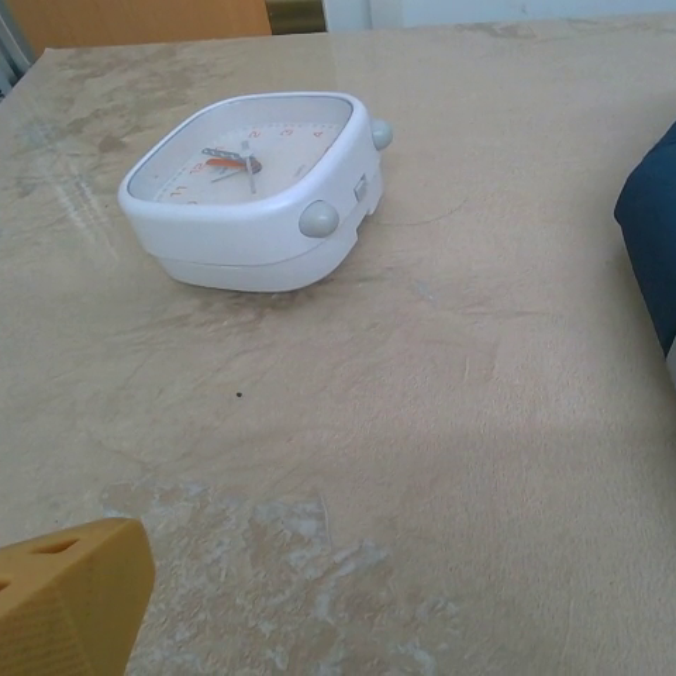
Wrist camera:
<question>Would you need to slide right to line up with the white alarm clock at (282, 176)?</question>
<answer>no</answer>
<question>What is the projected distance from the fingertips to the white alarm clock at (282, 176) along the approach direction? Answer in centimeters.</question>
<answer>14.7 centimeters</answer>
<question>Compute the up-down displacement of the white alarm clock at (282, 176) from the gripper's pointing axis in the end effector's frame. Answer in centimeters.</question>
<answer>up by 3.4 centimeters</answer>
